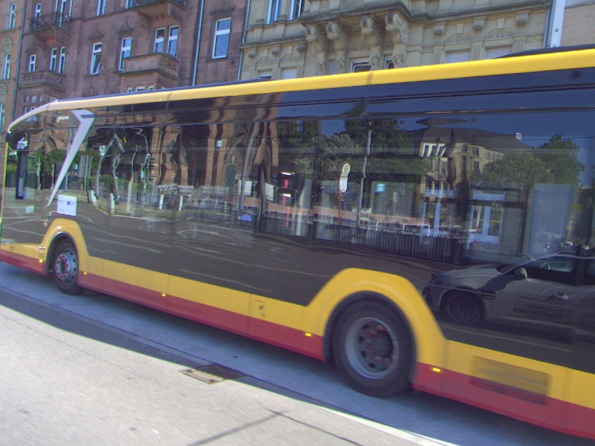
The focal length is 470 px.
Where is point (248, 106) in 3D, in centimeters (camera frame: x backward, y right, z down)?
(-573, -56, -133)

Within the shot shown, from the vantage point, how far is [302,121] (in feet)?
17.0

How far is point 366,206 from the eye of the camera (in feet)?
24.3

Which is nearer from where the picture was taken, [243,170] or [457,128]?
[457,128]

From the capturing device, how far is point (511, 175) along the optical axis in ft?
18.5

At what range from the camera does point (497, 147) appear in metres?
3.95

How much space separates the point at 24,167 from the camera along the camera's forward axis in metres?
9.61

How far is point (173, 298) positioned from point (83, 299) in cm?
252

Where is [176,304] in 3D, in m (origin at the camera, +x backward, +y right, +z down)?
(-6.39, -1.58, 1.04)

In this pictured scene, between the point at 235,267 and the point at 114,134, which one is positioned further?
the point at 114,134

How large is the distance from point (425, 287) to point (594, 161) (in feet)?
5.61

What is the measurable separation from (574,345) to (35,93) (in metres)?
34.7

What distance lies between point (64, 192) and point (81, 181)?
16.2 inches

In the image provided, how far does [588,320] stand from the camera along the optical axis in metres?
3.29

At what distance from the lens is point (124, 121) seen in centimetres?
721

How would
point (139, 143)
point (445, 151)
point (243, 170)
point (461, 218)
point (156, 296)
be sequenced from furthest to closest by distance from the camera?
1. point (243, 170)
2. point (139, 143)
3. point (156, 296)
4. point (445, 151)
5. point (461, 218)

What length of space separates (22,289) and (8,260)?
128 cm

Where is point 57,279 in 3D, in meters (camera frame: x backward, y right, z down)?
(-8.48, -4.01, 0.94)

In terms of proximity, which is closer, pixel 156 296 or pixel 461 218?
pixel 461 218

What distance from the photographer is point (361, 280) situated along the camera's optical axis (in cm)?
463

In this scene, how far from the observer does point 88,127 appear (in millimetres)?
8010

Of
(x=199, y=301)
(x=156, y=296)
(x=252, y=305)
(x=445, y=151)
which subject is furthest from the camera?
(x=156, y=296)

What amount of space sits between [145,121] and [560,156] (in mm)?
5451
